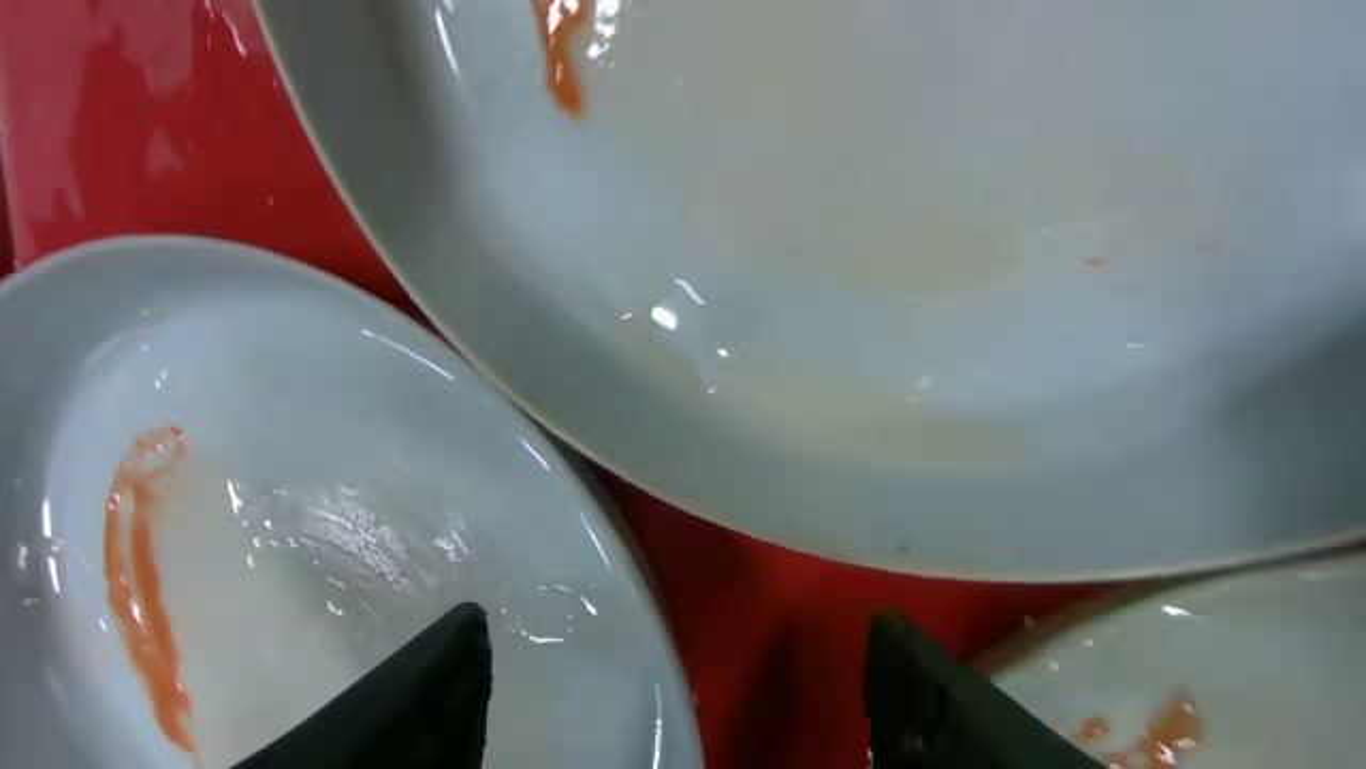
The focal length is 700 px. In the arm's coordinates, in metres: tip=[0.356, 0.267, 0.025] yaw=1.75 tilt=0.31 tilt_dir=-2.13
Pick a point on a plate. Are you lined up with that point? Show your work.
Plate: pixel (244, 415)
Where the gripper would land: (716, 539)
Gap right in the picture ≈ -0.099 m
Gap up in the picture ≈ 0.016 m
Picture right, in the arm's axes = (cos(yaw), sin(yaw)) = (cos(1.75), sin(1.75)) = (-0.178, 0.984)
Picture up, in the arm's axes = (-sin(yaw), cos(yaw)) = (-0.984, -0.178)
Move = gap right · picture right + gap up · picture up = -0.099 · (-0.178, 0.984) + 0.016 · (-0.984, -0.178) = (0.002, -0.100) m
Goal = tip + move = (0.356, 0.267) + (0.002, -0.100) = (0.358, 0.167) m
Distance to move = √(0.002² + (-0.100)²) = 0.100 m
Lined up (within 0.02 m)? 0.100 ≥ 0.02, so no
